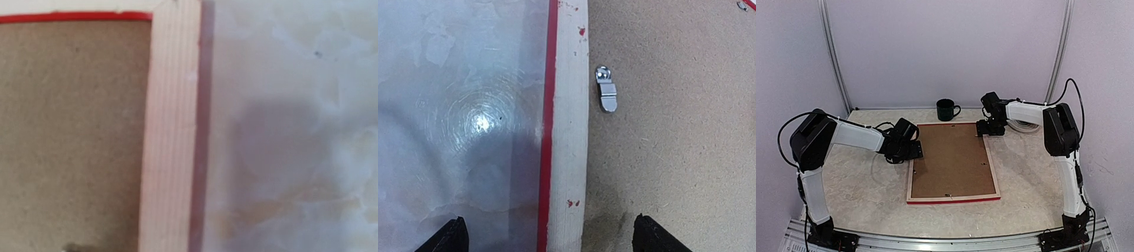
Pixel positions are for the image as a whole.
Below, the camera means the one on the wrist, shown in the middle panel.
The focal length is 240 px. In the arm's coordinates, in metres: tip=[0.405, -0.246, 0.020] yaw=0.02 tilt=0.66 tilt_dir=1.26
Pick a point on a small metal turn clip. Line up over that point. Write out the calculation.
Small metal turn clip: pixel (606, 92)
Spot straight below the gripper: (549, 232)
Offset right in the image ≈ 0.029 m
Offset up in the image ≈ 0.062 m
Image right, in the arm's axes = (cos(yaw), sin(yaw)) = (cos(0.02), sin(0.02)) = (1.000, 0.020)
Image up, in the arm's axes = (-sin(yaw), cos(yaw)) = (-0.020, 1.000)
Move = offset right * image right + offset up * image up = 0.029 * (1.000, 0.020) + 0.062 * (-0.020, 1.000) = (0.028, 0.063) m
Goal = tip + move = (0.405, -0.246) + (0.028, 0.063) = (0.433, -0.183) m
Distance to move = sqrt(0.028^2 + 0.063^2) = 0.069 m
Already lined up (within 0.02 m)? 0.069 >= 0.02, so no
